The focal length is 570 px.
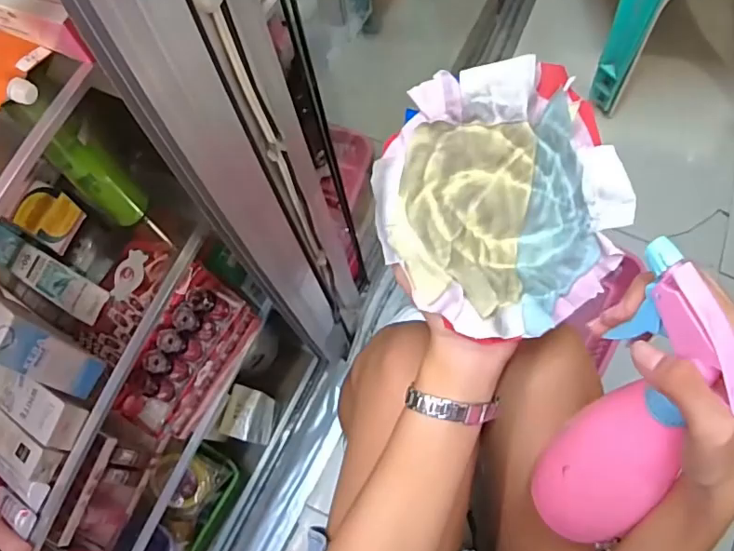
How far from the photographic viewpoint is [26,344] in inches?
12.87

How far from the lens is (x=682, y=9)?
1046mm

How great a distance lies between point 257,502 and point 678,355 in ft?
2.276

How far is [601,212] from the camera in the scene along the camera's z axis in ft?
1.008

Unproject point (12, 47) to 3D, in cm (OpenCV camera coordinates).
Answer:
(-21.5, -12.7, 27.4)

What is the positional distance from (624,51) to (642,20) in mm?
72

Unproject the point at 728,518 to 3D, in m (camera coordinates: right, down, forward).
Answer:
(0.184, 0.135, 0.236)

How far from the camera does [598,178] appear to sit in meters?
0.305

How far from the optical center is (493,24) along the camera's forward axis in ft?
3.355

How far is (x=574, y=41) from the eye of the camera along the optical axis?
106.3cm

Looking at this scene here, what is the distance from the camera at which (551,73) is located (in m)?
0.301

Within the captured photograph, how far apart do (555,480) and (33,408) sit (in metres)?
0.368

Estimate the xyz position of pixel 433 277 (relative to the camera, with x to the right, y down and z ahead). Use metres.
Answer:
(0.035, 0.001, 0.304)

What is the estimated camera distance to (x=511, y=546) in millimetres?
408

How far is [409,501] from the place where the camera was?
13.10 inches

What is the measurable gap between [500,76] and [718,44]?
1.057 m
